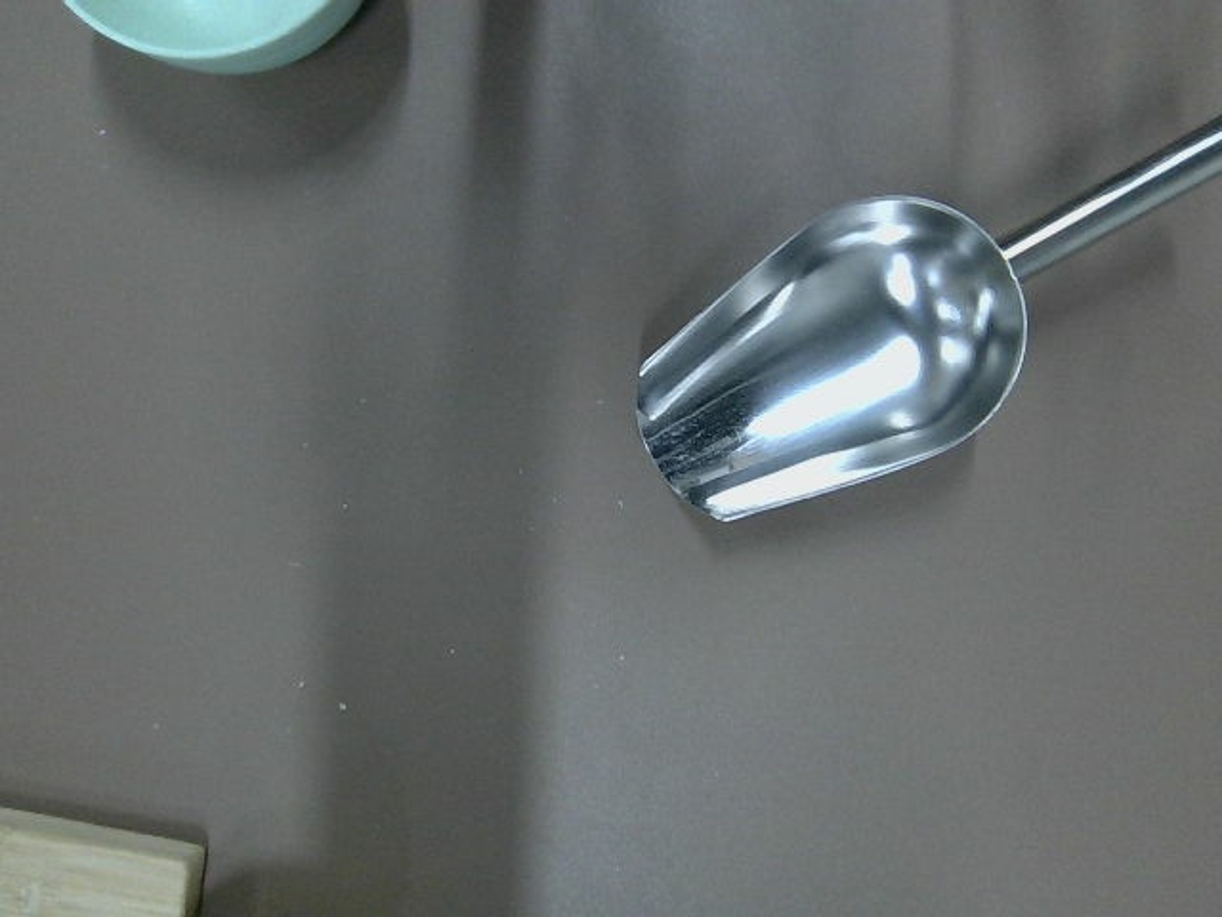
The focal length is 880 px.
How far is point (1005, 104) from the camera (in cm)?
36.3
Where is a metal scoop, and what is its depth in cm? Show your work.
Location: (867, 344)
Endpoints: (901, 197), (986, 422)
Size in the image = √((986 - 901)² + (422 - 197)²) = 241 px
True size ≈ 8.9 cm
Distance = focal length × true size / size in the image = 880 × 8.9 / 241 = 32.5 cm
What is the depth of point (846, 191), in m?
0.365
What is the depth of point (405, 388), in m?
0.369
